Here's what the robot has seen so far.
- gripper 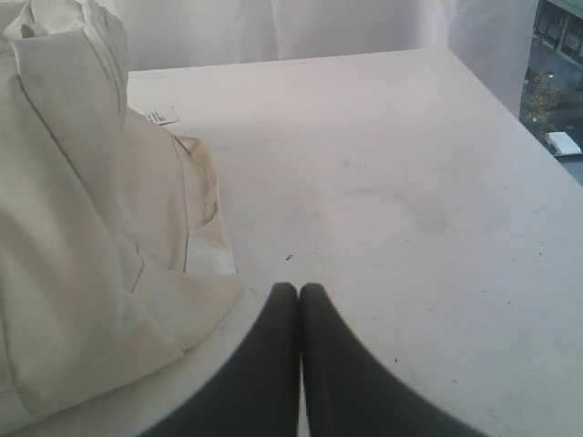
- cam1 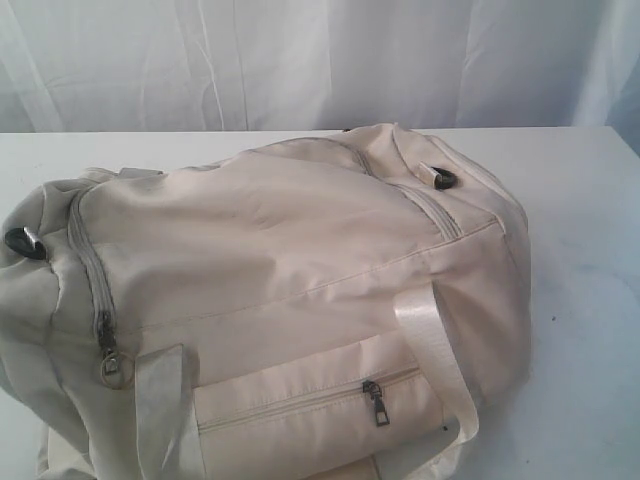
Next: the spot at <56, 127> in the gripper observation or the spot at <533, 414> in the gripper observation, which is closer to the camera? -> The spot at <56, 127> in the gripper observation
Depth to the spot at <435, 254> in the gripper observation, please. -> 13.7 in
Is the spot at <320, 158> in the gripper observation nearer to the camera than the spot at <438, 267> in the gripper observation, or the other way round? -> The spot at <438, 267> in the gripper observation
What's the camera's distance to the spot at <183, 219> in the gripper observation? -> 13.9 in
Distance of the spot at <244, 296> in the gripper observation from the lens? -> 12.7 in
